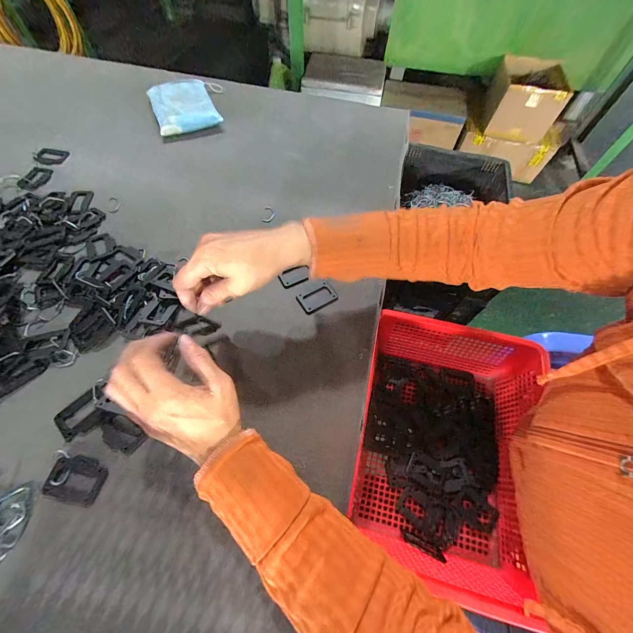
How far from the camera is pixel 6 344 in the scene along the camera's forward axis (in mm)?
347

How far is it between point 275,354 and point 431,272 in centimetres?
20.5

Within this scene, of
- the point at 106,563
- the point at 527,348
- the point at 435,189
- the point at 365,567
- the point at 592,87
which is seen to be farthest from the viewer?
the point at 592,87

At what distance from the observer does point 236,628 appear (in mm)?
240

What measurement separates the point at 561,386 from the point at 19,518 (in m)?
0.49

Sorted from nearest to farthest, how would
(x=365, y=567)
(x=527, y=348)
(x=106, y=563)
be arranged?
(x=365, y=567) → (x=106, y=563) → (x=527, y=348)

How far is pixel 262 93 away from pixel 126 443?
2.360ft

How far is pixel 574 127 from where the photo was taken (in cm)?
169.1

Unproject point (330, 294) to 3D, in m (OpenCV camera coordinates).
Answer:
(0.020, -0.031, 0.398)

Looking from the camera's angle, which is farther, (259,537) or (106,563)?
(106,563)

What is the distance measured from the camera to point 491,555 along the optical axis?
1.198 ft

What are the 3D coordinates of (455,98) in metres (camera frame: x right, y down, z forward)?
(0.782, -1.227, 1.632)

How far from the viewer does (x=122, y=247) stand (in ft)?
1.41

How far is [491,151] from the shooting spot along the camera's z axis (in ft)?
5.09

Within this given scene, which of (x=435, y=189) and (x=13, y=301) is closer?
(x=13, y=301)

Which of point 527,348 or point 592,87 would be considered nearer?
point 527,348

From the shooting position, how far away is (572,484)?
0.19 m

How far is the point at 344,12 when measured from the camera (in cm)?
132.0

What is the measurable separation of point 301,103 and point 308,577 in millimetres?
782

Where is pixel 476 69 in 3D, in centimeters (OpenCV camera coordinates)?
(85.2, -131.6, 154.5)

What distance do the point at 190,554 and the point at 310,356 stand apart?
0.22 metres

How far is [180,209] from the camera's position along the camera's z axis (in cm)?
47.6

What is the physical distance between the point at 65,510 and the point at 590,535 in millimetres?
415
